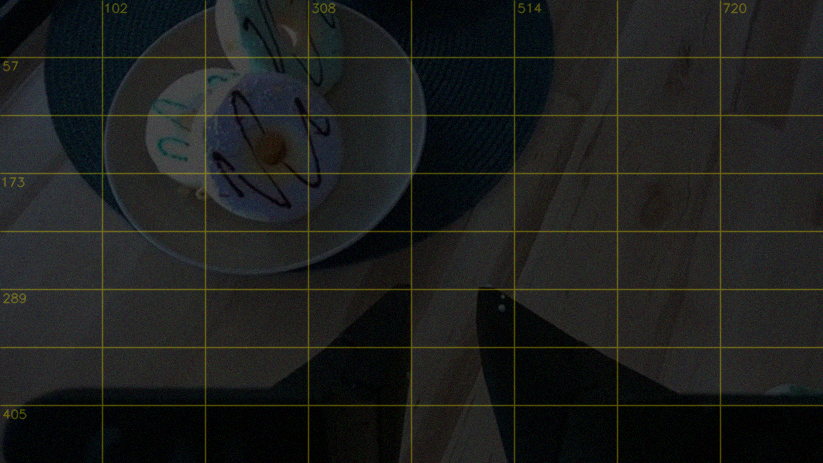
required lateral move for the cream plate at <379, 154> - Left
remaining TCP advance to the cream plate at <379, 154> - 18.2 centimeters
